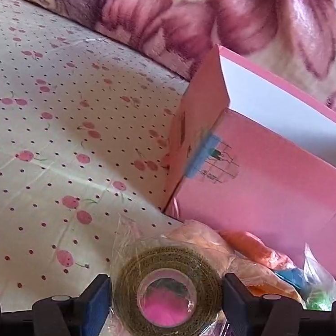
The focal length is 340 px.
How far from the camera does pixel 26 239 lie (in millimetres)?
193

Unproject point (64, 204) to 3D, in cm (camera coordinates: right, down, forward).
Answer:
(-7.4, 2.5, 23.2)

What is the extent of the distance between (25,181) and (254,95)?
0.975 ft

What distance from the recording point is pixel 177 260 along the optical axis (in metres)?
0.140

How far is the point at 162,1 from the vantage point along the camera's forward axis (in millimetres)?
531

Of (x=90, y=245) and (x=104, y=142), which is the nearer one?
(x=90, y=245)

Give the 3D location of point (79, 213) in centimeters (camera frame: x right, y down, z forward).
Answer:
(-6.2, 3.2, 23.1)

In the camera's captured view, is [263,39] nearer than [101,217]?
No

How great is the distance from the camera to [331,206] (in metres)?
0.252

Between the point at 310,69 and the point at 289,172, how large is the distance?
35.9 centimetres

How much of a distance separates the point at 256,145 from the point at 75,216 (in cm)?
13.7

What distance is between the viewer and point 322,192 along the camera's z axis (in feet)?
0.806

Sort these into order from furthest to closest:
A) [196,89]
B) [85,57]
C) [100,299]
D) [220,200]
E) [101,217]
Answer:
[85,57], [196,89], [220,200], [101,217], [100,299]

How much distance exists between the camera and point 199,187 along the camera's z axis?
0.842 ft

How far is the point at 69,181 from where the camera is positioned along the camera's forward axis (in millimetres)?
253

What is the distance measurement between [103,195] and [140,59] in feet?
1.196

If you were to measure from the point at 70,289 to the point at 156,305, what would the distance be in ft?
0.232

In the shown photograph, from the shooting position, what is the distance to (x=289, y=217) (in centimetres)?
26.2

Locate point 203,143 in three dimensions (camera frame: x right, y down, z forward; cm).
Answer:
(2.5, -1.7, 24.0)

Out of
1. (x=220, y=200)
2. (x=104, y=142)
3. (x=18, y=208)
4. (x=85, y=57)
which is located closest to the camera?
(x=18, y=208)

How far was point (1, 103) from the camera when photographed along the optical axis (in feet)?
0.966

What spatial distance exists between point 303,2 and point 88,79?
1.300ft

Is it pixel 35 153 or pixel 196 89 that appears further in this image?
pixel 196 89
